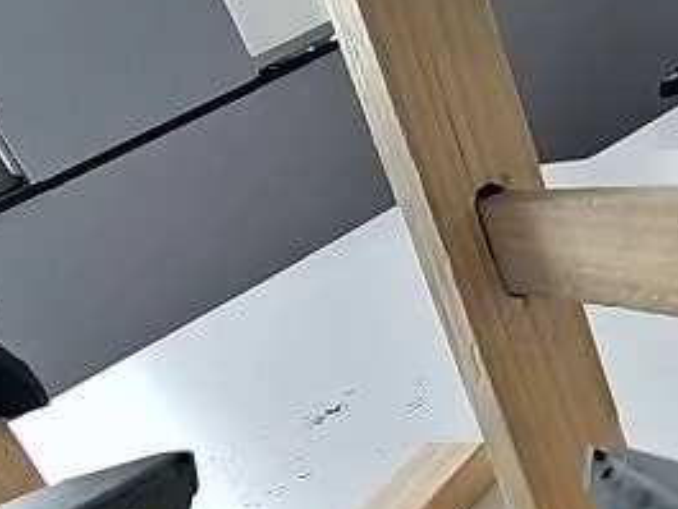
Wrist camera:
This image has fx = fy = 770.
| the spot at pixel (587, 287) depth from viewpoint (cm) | 17 |
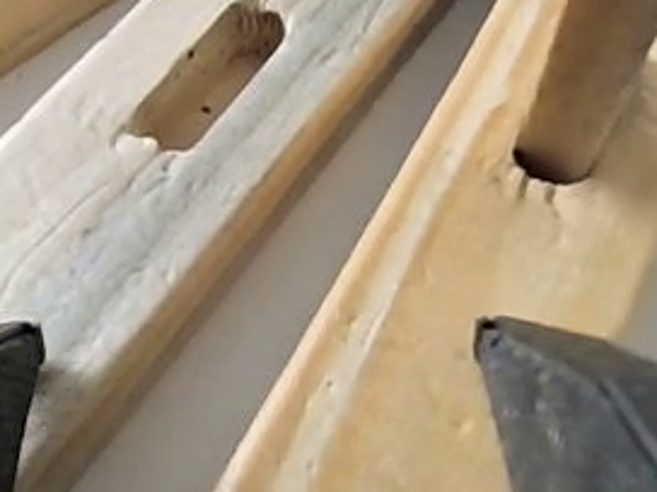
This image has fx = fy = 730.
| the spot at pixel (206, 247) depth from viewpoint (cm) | 11 |
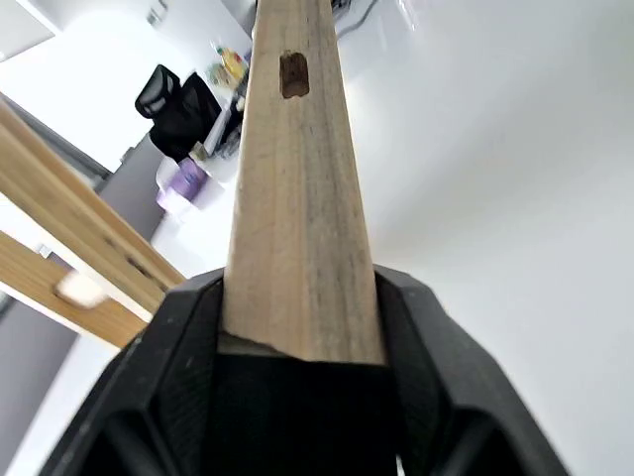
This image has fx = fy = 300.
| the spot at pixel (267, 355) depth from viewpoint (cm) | 8 |
